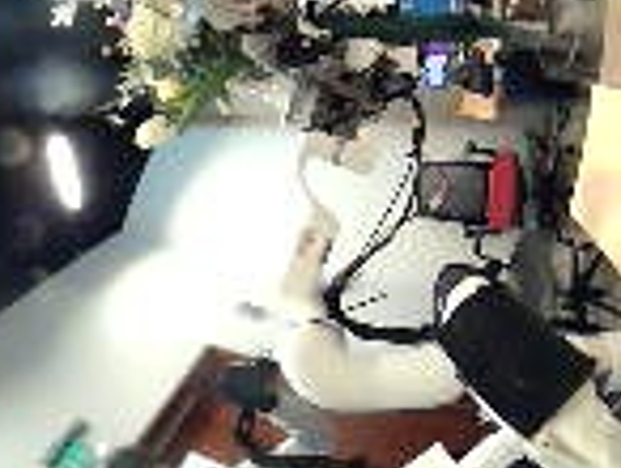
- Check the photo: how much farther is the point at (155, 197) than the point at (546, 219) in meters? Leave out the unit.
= 0.70
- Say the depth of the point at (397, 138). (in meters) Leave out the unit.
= 2.45
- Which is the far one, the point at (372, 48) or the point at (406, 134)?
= point at (406, 134)
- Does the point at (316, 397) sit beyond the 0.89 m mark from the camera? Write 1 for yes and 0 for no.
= 0
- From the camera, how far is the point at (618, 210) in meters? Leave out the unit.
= 0.43
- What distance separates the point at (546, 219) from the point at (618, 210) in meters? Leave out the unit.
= 1.95
